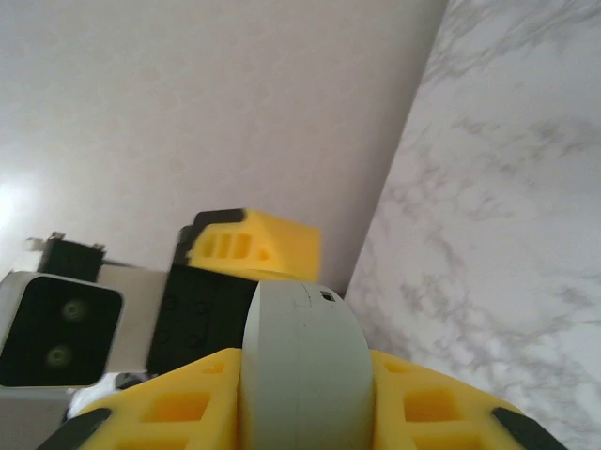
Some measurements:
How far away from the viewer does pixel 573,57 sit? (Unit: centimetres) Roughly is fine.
Around 39cm
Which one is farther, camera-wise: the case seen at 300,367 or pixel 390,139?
Pixel 390,139
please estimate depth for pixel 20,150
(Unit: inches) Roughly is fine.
Around 23in
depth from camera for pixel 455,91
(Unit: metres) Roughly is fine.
Around 0.57m
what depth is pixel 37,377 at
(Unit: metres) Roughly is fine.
Around 0.14m
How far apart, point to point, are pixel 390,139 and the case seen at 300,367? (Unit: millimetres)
Around 744mm
